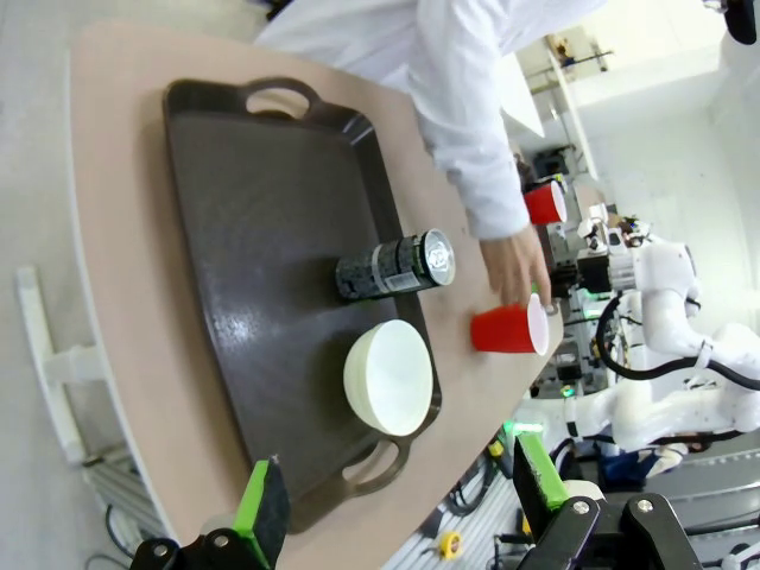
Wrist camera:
[request] i need the depth for the white bowl
Answer in centimetres. A rough figure will do.
[reply] 40
[request] Edge to edge, how wide is the Pepsi can? Answer in centimetres. A rough figure will do.
[reply] 5
[request] longest dimension the Pepsi can
Answer in centimetres. A rough figure will do.
[reply] 12
